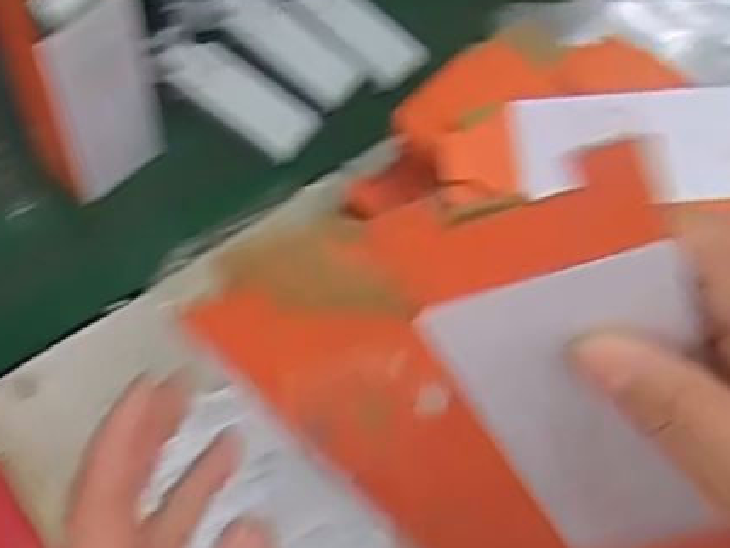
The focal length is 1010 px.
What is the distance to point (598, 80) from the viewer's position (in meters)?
0.548

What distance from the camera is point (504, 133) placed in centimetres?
51.4

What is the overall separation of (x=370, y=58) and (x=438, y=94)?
19.4 centimetres

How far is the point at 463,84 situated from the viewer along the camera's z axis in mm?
547

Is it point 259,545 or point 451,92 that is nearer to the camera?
point 259,545

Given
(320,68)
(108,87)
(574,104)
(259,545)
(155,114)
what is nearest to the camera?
(259,545)

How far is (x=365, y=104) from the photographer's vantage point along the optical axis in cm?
76.1

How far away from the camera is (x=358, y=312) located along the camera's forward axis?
24.3 cm

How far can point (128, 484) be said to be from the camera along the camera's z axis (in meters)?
0.302

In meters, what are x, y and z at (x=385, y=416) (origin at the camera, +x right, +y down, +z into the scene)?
(0.005, 0.039, 0.281)

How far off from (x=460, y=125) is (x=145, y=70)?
21.0cm

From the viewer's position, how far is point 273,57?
728mm

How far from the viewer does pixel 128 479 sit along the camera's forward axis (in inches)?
11.87

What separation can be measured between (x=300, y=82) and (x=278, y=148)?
5.8 centimetres

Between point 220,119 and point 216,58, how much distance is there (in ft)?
0.152

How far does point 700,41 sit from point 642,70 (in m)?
0.194

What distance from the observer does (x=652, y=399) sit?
0.254 meters

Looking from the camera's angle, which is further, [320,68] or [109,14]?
[320,68]

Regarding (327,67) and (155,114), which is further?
(327,67)

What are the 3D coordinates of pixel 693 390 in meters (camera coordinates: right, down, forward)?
(0.079, 0.028, 0.251)

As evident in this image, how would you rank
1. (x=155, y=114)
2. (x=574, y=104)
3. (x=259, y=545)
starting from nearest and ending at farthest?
(x=259, y=545)
(x=574, y=104)
(x=155, y=114)

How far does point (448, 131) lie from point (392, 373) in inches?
11.23

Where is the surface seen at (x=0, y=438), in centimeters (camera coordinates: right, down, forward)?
(-22.0, 9.9, 60.2)
